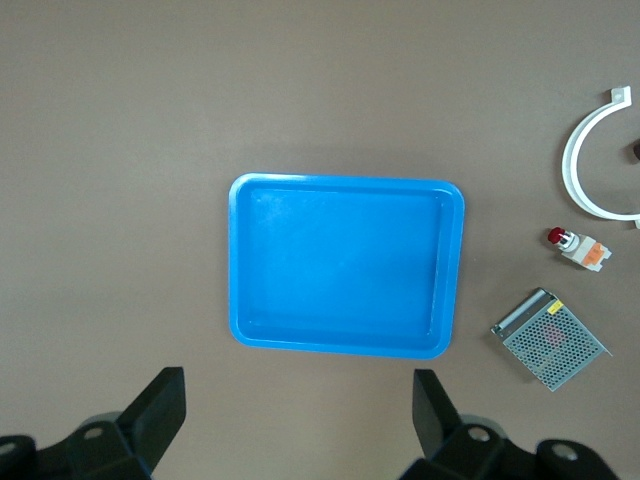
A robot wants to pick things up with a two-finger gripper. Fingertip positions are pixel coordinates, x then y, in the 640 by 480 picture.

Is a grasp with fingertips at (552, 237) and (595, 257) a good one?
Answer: No

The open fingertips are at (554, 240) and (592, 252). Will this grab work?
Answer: No

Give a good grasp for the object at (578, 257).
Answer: [[561, 263], [586, 229]]

